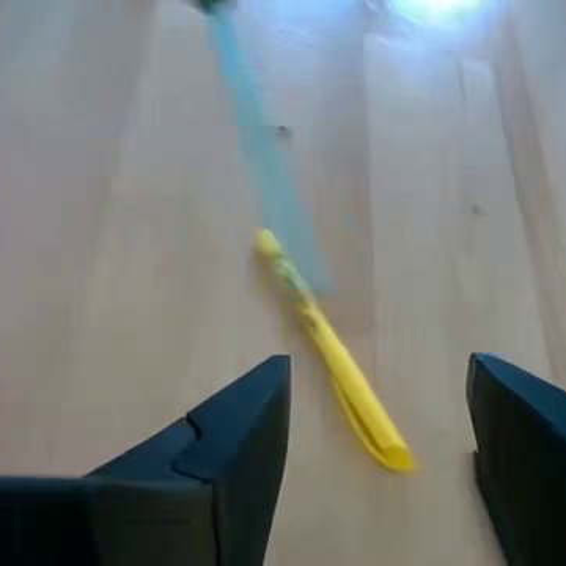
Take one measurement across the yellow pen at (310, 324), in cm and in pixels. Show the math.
Actual size ≈ 13.6 cm
Opposite edges: (257, 238), (401, 471)
Apparent size = √((401 − 257)² + (471 − 238)²) = 274 px
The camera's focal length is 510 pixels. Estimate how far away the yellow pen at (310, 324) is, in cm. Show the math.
Depth = focal length × actual size ÷ apparent size = 510 × 13.6 ÷ 274 = 25.3 cm
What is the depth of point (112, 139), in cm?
28.0
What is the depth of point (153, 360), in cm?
24.0
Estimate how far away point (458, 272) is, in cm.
28.4
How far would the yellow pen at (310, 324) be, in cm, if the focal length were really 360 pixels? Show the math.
Depth = focal length × actual size ÷ apparent size = 360 × 13.6 ÷ 274 = 17.9 cm
